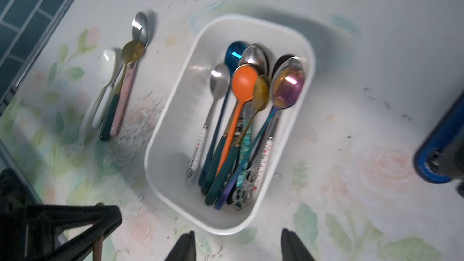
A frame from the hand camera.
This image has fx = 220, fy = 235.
planar fingertip move to the iridescent spoon near (x=290, y=80) - 76 mm to the right; 1 mm up
end effector lateral offset to the white storage box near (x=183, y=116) - 76 mm to the left
forward gap from the jaw tips along the gripper's axis to the white storage box - 240 mm
